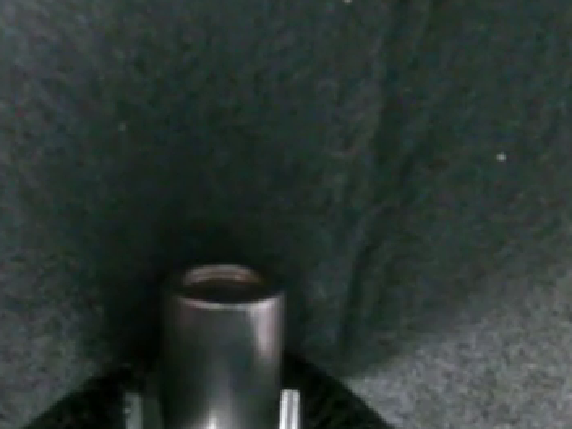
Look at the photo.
**Question:** Is the point at (375, 216) in excess of 30cm from the lens?
Options: No | Yes
**Answer:** No

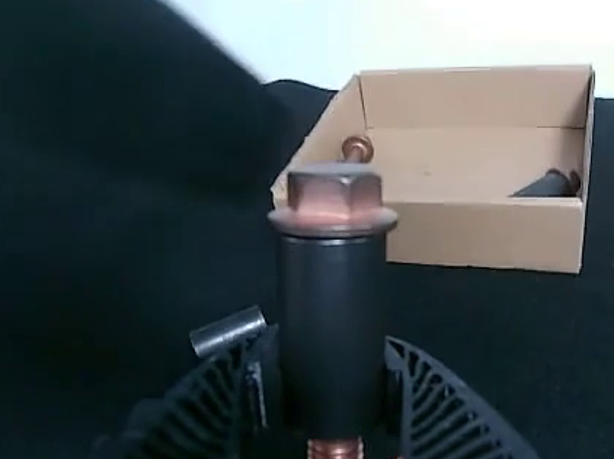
**Question:** Is the point at (406, 302) in excess of 60cm from the lens?
Options: No | Yes
**Answer:** No

